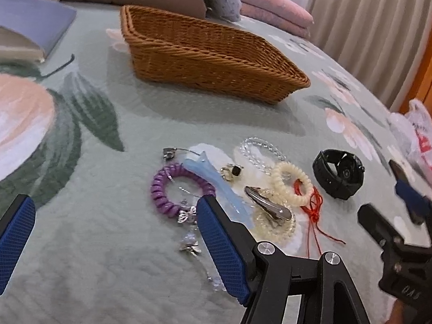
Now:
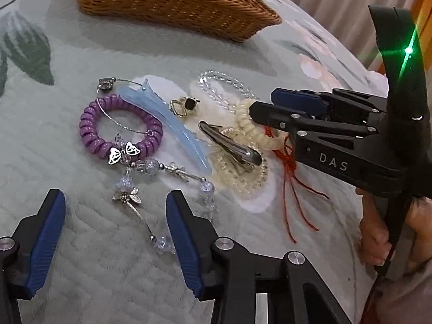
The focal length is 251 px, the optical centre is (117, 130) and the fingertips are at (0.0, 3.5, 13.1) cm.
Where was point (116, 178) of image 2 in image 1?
[183, 233]
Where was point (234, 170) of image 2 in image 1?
[269, 225]
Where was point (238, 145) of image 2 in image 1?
[273, 204]
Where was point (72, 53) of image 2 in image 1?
[136, 121]
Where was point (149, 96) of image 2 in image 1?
[206, 166]
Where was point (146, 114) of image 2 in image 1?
[202, 181]
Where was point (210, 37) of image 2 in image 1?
[248, 102]
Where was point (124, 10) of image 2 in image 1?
[176, 78]
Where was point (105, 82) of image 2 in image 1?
[168, 152]
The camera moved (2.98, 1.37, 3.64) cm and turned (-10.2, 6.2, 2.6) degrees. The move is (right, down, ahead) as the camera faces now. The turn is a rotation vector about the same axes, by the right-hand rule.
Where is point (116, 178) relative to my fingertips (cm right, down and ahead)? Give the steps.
In image 1: (183, 233)
Lens distortion: too large to triangulate
Estimated depth ≈ 14.1 cm
Right of the camera = (x - centre x) · depth / focal length = (116 - 117) · 14.1 / 251 = -0.1 cm
Down from the camera = (y - centre y) · depth / focal length = (178 - 130) · 14.1 / 251 = 2.7 cm
Offset = (right, down, depth) - fingertips = (-0.1, 2.7, 14.1) - (0.0, 3.5, 13.1) = (-0.1, -0.8, 1.0) cm
Is that point where the fingertips would close? maybe
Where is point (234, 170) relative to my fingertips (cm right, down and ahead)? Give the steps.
In image 1: (269, 225)
Lens distortion: too large to triangulate
Estimated depth ≈ 15.8 cm
Right of the camera ≈ 8.0 cm
Down from the camera ≈ 2.8 cm
Offset = (right, down, depth) - fingertips = (8.0, 2.8, 15.8) - (0.0, 3.5, 13.1) = (8.0, -0.7, 2.7) cm
Is that point where the fingertips would close? no
